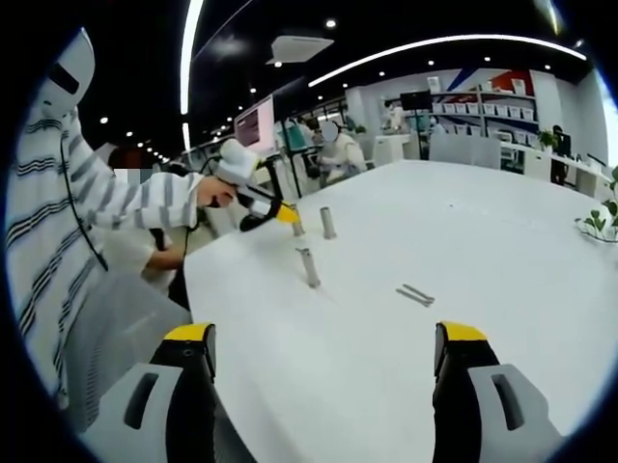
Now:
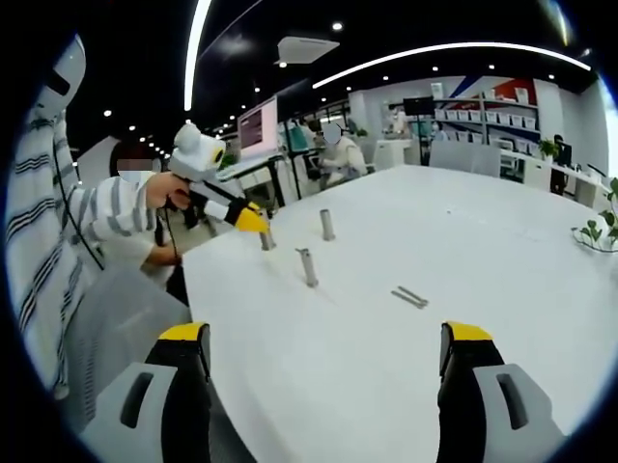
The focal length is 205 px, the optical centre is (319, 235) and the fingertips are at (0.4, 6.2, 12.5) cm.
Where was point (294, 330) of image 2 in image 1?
[297, 332]
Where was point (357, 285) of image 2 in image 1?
[360, 284]
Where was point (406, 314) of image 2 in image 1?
[410, 313]
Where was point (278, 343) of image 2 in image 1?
[281, 346]
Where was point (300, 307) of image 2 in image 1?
[302, 307]
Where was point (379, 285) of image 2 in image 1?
[382, 282]
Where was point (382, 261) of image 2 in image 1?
[385, 258]
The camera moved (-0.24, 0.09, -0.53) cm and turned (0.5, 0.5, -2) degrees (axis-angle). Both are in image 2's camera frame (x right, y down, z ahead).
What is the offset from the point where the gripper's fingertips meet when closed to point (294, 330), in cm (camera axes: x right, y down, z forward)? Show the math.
In image 1: (297, 332)
Lens distortion: small
Corrected for the turn = (297, 332) rotated by (-0.5, -0.5, 2) degrees = (292, 333)
Parallax in y = 333 − 330 = 3 px, too small to triangulate
Depth by eye ≈ 24.0 cm
Right of the camera ≈ -3.1 cm
Down from the camera ≈ 12.1 cm
From the fingertips = (right, down, depth) − fingertips = (-3.1, 12.1, 24.0) − (0.4, 6.2, 12.5) = (-3.5, 5.9, 11.5) cm
Between the fingers? no
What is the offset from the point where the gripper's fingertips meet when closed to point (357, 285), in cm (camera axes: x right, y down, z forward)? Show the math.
In image 1: (360, 284)
Lens distortion: small
Corrected for the turn = (360, 284) rotated by (-0.5, -0.5, 2) degrees = (356, 287)
Parallax in y = 287 − 285 = 2 px, too small to triangulate
Depth by eye ≈ 29.6 cm
Right of the camera ≈ 5.7 cm
Down from the camera ≈ 7.6 cm
From the fingertips = (right, down, depth) − fingertips = (5.7, 7.6, 29.6) − (0.4, 6.2, 12.5) = (5.3, 1.4, 17.1) cm
Between the fingers? no
